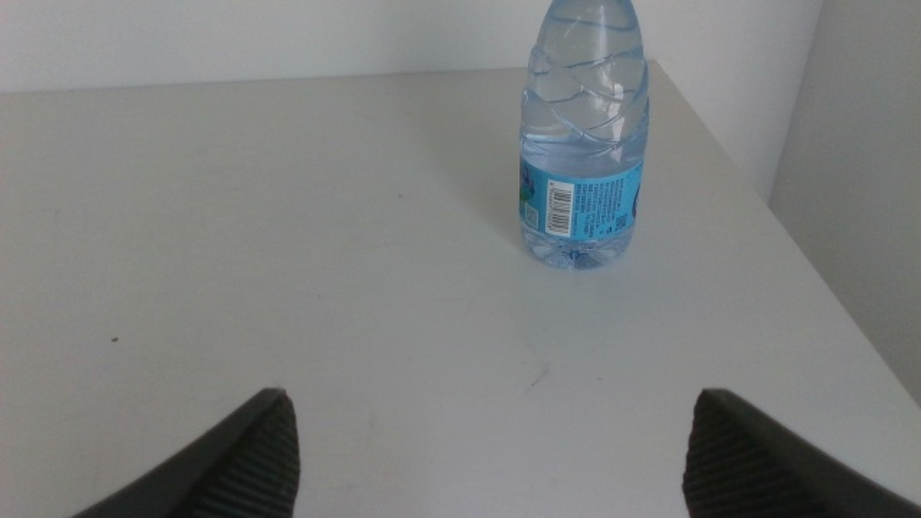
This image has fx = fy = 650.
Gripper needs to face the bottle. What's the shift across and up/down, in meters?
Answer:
0.052 m to the right, 0.038 m up.
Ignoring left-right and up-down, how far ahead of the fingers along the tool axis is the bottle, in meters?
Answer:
0.217 m.
